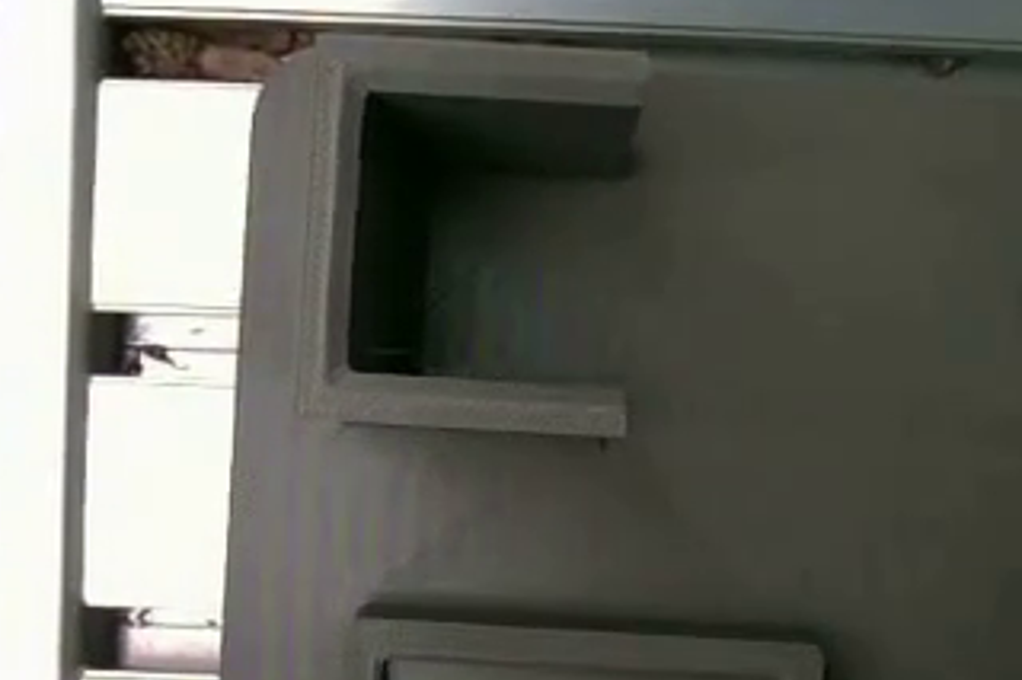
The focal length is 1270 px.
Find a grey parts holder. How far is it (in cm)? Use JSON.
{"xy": [432, 142], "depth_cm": 14.7}
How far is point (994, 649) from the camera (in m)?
0.17
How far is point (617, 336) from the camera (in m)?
0.16
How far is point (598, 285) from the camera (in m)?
0.16
